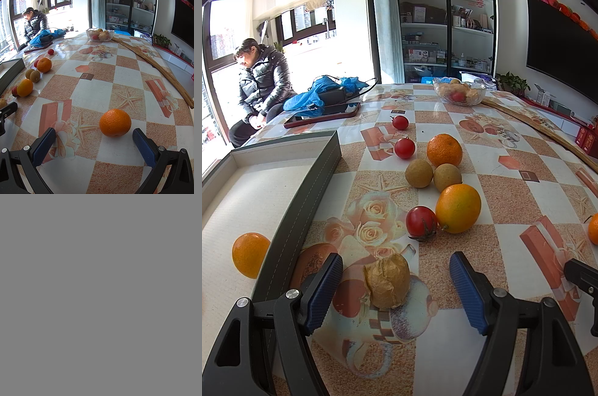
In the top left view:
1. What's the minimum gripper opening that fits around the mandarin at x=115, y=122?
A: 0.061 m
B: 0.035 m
B
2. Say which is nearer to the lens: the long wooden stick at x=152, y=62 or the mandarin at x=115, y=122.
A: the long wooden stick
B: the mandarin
B
